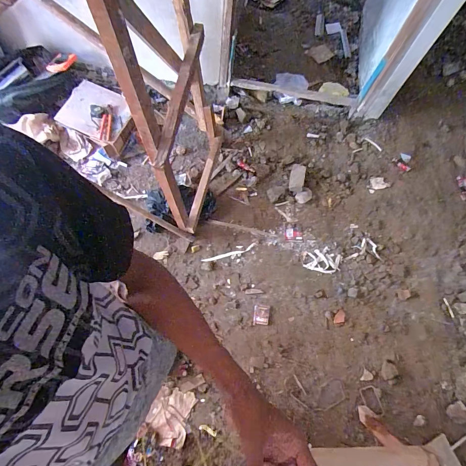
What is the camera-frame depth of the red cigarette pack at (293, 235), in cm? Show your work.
Edge pixels: (284, 234), (302, 234)
Physical span across the view ≈ 9.5 cm
Apparent span = 302 - 284 = 18 px
Focal length ≈ 300 px
Distance = focal length × physical span / apparent span = 300 × 9.5 / 18 = 158.3 cm
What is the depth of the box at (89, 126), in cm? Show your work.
Edge pixels: (70, 96), (130, 135)
Physical span across the view ≈ 40.1 cm
Apparent span = √((130 - 70)² + (135 - 96)²) = 72 px
Distance = focal length × physical span / apparent span = 300 × 40.1 / 72 = 167.1 cm
